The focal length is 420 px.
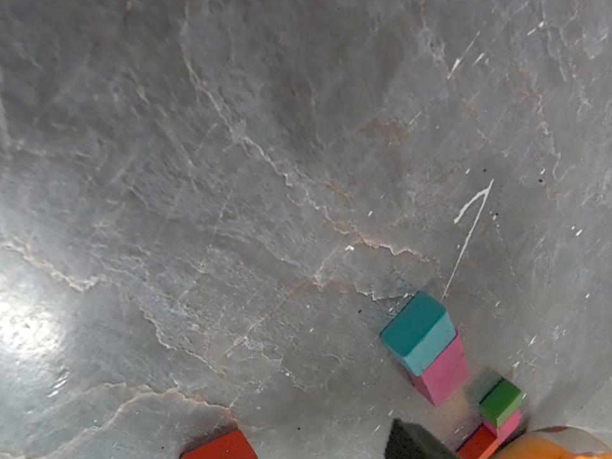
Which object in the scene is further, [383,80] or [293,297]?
[293,297]

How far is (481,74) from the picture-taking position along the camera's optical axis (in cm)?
17.3

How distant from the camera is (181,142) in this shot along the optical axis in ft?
0.327

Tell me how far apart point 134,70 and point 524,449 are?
1.969ft

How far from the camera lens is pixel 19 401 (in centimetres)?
10.0

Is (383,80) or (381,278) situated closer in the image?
(383,80)

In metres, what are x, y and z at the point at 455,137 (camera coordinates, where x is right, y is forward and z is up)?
(0.052, 0.182, 0.033)

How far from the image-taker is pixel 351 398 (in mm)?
239

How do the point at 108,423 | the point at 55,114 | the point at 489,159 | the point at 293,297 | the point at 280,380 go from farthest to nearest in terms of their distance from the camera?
the point at 489,159
the point at 280,380
the point at 293,297
the point at 108,423
the point at 55,114

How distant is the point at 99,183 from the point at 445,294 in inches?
7.95

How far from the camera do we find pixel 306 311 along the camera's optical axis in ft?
0.567

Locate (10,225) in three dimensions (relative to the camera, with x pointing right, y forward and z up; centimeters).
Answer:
(-6.4, 7.9, 0.1)

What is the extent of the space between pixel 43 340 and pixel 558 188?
26.8 cm

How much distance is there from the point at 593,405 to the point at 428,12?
89.6 centimetres

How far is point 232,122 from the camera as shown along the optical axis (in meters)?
0.108

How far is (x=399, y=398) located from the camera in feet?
0.932

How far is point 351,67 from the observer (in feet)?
0.417

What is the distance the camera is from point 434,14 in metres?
0.141

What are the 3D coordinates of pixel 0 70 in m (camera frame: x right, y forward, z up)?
(-0.056, 0.066, 0.028)

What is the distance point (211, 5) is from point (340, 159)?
0.216 feet

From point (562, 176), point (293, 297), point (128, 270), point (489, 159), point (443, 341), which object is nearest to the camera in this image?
point (128, 270)

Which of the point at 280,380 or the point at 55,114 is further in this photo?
the point at 280,380
